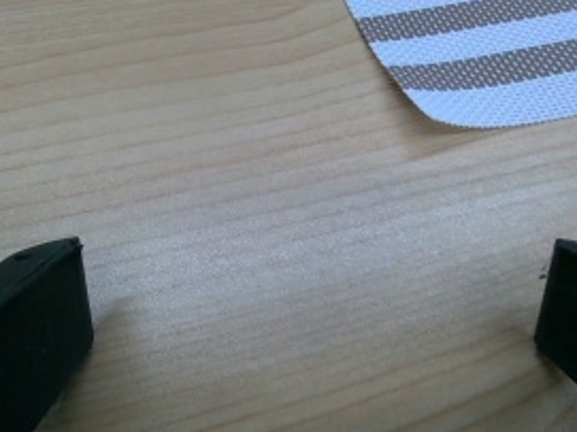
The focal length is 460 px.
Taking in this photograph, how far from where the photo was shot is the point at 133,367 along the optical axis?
0.091 m

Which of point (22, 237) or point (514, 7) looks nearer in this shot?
point (22, 237)

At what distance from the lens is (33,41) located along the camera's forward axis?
0.130 metres

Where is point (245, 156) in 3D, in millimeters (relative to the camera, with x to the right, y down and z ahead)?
(-11, -15, 116)

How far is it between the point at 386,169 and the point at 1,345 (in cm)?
9.0

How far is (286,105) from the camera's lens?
124mm

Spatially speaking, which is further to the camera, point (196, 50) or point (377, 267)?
point (196, 50)

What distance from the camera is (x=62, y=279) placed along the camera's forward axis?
0.073 meters

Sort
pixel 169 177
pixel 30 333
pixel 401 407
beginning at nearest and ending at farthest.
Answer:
1. pixel 30 333
2. pixel 401 407
3. pixel 169 177

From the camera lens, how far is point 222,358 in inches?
3.66

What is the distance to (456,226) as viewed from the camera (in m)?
0.110

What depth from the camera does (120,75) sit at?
12.6cm

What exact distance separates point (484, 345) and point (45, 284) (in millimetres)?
85

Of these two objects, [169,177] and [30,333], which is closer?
[30,333]

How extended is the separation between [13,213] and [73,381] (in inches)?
1.70

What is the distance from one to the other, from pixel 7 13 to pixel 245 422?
0.135 meters

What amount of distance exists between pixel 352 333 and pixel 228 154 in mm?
53

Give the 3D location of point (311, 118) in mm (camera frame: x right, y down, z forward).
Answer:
(6, -26, 122)

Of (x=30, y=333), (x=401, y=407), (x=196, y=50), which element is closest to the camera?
(x=30, y=333)

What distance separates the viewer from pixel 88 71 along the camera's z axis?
0.413 feet

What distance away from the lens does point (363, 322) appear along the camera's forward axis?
0.098 metres

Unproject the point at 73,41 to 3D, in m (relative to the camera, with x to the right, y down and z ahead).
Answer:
(-0.062, -0.050, 0.131)
